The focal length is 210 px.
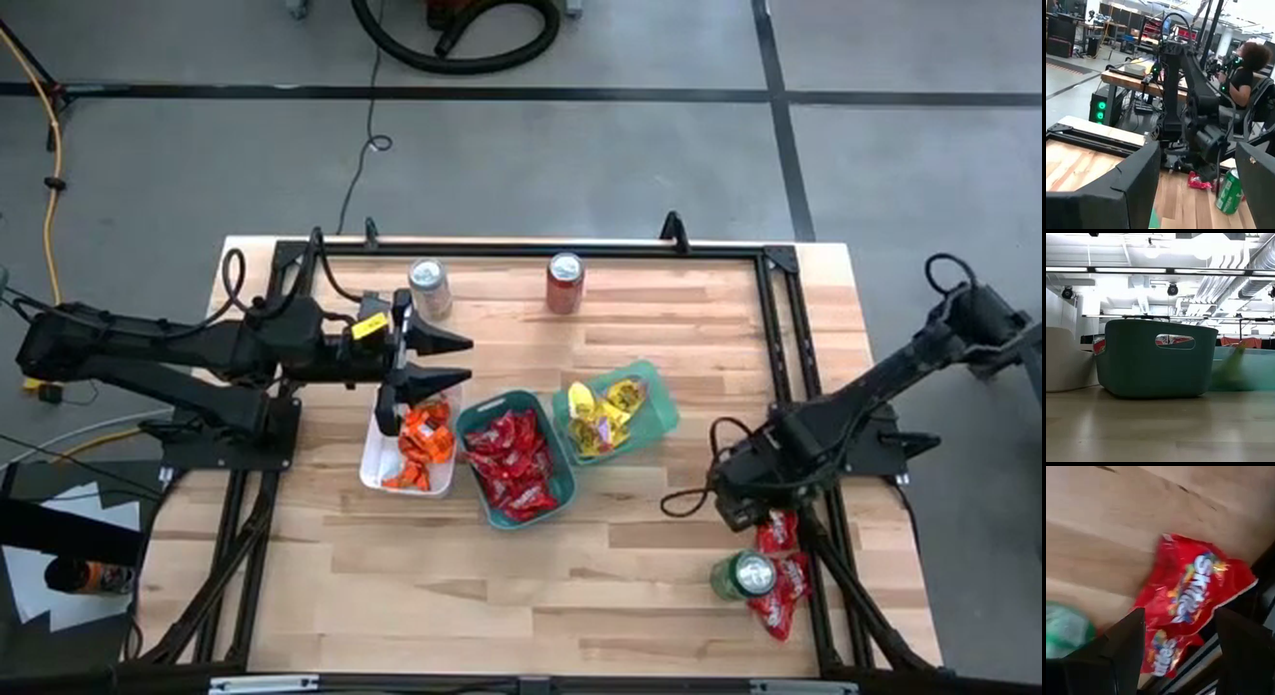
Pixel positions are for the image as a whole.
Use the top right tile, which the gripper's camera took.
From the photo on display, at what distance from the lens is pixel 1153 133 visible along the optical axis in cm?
70.1

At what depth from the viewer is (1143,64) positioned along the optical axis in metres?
2.150

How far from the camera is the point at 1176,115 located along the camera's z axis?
2.163 feet

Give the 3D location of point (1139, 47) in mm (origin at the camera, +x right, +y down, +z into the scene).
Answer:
(-295, -972, 3063)

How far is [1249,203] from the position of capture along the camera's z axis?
0.280 ft

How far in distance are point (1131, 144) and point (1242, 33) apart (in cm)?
474.7

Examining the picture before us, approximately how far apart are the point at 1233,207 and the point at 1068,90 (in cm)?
351.4

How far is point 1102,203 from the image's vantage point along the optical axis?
0.045 meters

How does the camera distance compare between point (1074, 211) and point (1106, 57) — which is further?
point (1106, 57)

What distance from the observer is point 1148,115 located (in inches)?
112.39

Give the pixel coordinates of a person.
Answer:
(1244, 70)

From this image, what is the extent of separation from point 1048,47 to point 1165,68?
17.602ft

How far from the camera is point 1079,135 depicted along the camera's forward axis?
2.502 ft

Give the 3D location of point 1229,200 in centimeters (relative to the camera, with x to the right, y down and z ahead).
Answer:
(18.9, 23.9, 55.1)

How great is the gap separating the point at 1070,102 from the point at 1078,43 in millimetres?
3029

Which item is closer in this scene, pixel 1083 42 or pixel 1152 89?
pixel 1152 89

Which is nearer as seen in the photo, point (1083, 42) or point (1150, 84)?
point (1150, 84)

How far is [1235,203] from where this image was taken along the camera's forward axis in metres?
0.551
